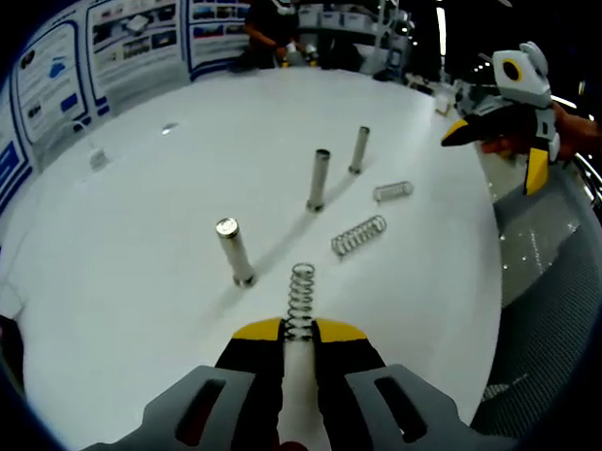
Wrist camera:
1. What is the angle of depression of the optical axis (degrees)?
roughly 49°
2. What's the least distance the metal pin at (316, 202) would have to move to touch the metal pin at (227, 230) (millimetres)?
roughly 78 millimetres
